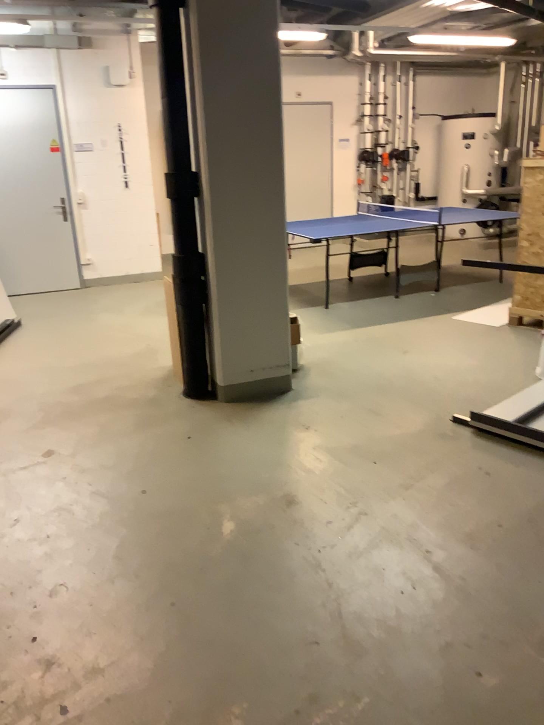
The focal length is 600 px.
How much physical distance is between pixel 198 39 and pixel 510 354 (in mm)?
3090

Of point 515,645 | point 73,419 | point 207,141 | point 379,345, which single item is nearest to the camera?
point 515,645

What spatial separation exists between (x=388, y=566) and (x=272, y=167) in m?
2.33

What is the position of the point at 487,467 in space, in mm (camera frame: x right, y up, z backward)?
(1075, -560, -3000)

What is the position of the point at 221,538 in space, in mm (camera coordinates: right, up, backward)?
(-207, -763, -2510)

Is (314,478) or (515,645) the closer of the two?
(515,645)

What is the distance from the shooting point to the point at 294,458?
10.3 feet

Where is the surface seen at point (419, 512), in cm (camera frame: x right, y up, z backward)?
(65, -69, -263)

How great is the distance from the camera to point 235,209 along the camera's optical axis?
3578 millimetres

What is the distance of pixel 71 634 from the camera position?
2.03 metres

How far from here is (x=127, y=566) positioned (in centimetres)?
236

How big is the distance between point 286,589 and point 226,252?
2.09 metres

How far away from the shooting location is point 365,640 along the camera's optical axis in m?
1.96

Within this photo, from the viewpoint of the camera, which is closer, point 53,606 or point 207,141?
point 53,606

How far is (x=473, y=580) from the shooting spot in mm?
2211

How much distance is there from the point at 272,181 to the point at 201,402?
145 cm

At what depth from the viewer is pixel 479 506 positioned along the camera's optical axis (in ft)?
8.74

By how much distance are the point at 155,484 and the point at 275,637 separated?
115 cm

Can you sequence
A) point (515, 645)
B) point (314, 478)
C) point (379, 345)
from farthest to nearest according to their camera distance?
point (379, 345) > point (314, 478) > point (515, 645)

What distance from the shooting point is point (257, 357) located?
389 cm

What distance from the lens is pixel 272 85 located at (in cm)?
341

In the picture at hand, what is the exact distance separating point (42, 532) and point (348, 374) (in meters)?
2.40

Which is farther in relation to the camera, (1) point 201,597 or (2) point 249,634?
(1) point 201,597
